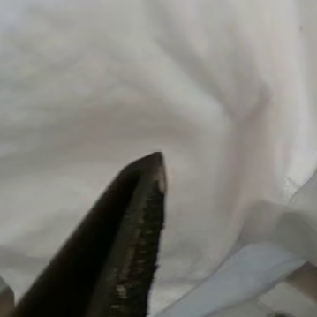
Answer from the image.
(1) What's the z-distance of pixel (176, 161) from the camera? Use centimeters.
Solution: 34.8 centimeters
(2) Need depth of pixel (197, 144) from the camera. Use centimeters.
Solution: 34.0 centimeters
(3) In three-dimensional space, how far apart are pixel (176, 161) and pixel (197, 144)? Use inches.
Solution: 0.7 inches
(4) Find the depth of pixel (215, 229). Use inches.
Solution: 14.9 inches
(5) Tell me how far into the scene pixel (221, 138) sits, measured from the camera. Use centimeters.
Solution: 33.3 centimeters
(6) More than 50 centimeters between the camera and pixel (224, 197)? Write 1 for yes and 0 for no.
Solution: 0
